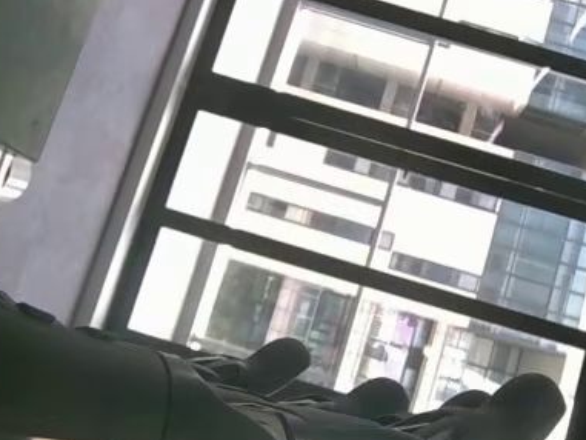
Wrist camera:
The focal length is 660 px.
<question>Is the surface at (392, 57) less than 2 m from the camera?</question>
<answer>no</answer>
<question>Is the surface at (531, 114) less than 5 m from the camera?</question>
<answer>yes</answer>
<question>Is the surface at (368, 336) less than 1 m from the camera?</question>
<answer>no</answer>
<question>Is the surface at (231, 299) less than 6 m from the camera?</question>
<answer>yes</answer>
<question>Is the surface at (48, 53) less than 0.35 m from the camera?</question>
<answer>no</answer>
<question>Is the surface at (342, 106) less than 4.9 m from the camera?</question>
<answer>yes</answer>
